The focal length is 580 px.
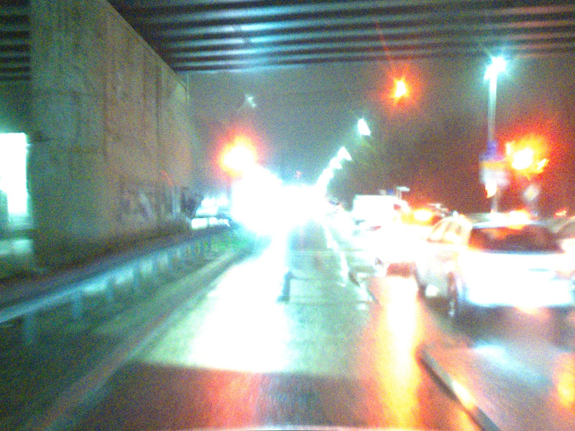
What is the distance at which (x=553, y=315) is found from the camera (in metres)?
7.62

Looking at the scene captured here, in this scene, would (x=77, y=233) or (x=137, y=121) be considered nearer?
(x=77, y=233)

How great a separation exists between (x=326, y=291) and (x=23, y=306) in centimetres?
630

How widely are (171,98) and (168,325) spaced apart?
8.60 metres

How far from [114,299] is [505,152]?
35823mm

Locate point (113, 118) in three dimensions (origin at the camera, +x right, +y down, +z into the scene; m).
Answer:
(-2.99, -1.58, 9.94)

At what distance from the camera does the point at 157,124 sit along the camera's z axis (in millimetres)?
13295

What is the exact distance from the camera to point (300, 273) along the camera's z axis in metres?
12.9

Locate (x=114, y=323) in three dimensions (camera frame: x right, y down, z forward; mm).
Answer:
(-2052, 1213, 6861)

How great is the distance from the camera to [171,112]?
1482 cm

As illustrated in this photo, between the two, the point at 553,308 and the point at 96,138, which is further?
the point at 96,138

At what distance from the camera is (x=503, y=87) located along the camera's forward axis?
1537 inches

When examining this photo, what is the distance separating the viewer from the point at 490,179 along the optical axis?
39.8m

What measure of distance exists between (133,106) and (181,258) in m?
4.74

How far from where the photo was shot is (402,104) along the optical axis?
23.1 metres

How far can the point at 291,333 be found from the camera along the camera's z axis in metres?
7.06

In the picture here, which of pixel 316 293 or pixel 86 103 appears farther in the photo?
pixel 316 293

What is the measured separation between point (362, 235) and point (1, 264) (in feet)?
79.2

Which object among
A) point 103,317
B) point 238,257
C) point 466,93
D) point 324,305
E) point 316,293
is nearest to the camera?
point 103,317

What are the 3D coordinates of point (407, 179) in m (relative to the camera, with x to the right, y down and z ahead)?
(12.42, -3.55, 60.12)

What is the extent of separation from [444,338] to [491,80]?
3593 cm

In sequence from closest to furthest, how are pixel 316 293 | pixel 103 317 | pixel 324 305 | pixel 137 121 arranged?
pixel 103 317 < pixel 324 305 < pixel 316 293 < pixel 137 121

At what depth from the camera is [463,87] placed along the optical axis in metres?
39.6
